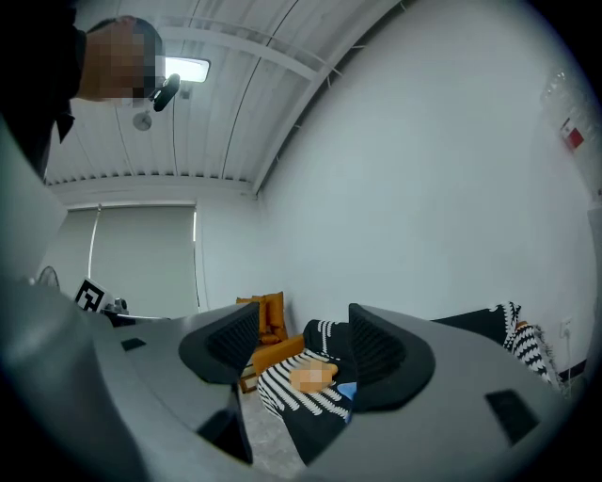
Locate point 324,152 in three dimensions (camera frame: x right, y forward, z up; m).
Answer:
(0.198, 1.190, 0.796)

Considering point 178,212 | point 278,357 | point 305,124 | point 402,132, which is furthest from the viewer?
point 178,212

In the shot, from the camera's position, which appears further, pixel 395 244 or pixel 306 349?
pixel 306 349

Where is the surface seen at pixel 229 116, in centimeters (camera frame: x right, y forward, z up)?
(-84.0, 122.3, 139.5)

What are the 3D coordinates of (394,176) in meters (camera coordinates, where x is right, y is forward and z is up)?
(0.539, 0.722, 0.366)

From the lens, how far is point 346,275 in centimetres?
102.8

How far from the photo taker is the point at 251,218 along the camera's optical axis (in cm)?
223.5

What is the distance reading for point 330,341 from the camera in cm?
102.1

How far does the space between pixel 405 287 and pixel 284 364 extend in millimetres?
1123

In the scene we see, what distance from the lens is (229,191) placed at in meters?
2.183

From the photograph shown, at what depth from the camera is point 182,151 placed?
1.364 metres

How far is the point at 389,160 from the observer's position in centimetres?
73.4

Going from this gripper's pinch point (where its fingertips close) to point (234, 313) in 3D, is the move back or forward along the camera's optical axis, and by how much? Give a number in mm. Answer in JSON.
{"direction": "back", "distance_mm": 37}

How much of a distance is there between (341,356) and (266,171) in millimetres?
2394

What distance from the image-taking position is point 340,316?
3.493 feet

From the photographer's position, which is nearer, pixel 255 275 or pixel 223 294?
pixel 223 294

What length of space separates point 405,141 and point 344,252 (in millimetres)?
844

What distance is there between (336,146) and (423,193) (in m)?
0.814

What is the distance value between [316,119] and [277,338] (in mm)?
2420

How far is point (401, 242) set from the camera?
27.99 inches

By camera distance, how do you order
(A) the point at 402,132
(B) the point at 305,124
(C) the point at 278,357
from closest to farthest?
(A) the point at 402,132
(C) the point at 278,357
(B) the point at 305,124

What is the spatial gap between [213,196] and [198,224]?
1.813 ft

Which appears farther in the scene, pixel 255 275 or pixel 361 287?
pixel 255 275

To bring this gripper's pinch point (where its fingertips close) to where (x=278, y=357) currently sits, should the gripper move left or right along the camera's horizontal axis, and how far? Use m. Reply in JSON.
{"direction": "left", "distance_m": 0.210}

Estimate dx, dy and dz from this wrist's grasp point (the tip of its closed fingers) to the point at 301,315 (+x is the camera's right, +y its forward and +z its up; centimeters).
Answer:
(-1.7, 141.2, -83.8)

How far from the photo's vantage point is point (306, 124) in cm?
141.3

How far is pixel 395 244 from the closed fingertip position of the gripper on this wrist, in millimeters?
830
